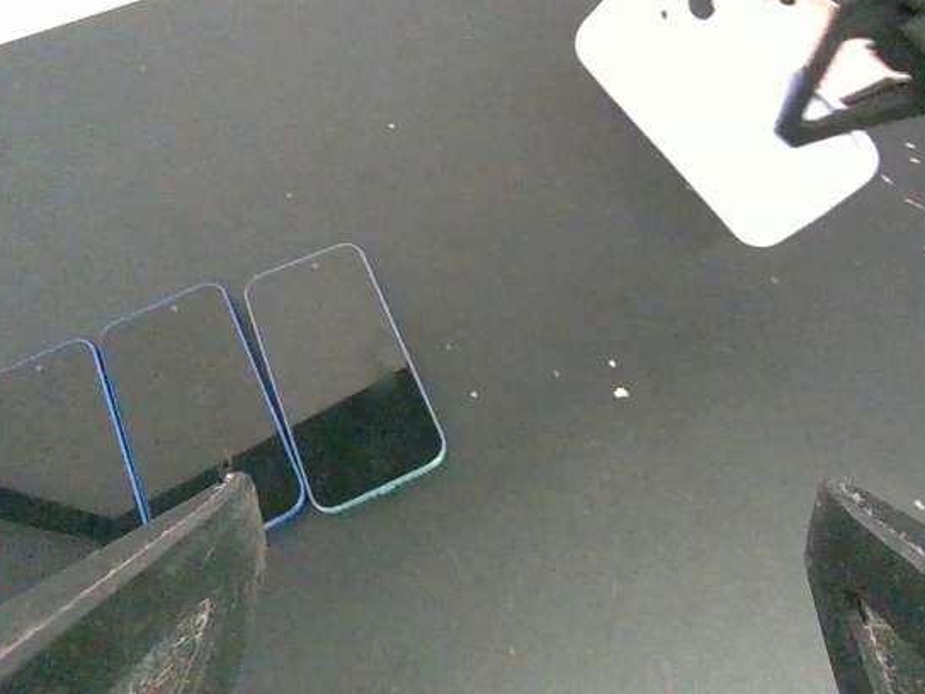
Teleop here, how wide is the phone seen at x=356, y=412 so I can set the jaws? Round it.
7 cm
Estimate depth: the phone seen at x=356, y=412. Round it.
35 cm
